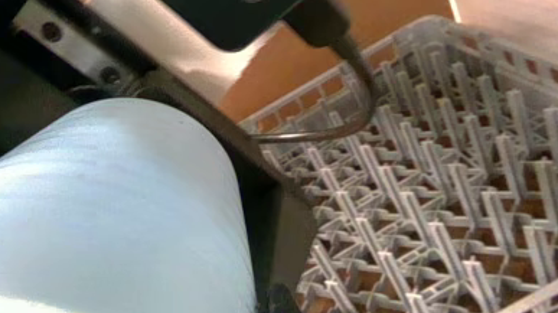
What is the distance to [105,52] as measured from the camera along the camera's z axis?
0.137 metres

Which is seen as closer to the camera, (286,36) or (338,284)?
(338,284)

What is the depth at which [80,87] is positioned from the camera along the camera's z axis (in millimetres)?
141

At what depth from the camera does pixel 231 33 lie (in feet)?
0.439

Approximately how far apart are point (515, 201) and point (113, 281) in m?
0.523

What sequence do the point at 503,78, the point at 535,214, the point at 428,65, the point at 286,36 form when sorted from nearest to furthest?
the point at 535,214
the point at 503,78
the point at 428,65
the point at 286,36

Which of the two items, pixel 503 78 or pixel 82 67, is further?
pixel 503 78

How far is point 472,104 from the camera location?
61.7 centimetres

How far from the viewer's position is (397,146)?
2.058 feet

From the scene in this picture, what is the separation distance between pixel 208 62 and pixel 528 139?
19.51 inches

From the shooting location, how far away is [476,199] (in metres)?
0.501

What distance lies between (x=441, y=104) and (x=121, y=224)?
54.8 cm

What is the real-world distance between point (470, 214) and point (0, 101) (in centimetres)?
46.4

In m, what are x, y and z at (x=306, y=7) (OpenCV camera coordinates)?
(0.008, -0.042, 0.130)

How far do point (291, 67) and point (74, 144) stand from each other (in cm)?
76.4

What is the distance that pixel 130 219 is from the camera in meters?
0.066

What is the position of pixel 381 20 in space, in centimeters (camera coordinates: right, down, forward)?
(18.0, -23.9, 82.5)

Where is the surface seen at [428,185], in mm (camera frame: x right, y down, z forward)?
(181, 34, 581)

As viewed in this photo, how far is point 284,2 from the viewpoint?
126mm

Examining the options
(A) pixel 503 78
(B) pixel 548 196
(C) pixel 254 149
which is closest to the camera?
(C) pixel 254 149

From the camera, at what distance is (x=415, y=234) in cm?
53.4

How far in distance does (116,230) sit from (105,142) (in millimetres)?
28

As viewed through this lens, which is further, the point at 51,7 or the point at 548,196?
the point at 548,196
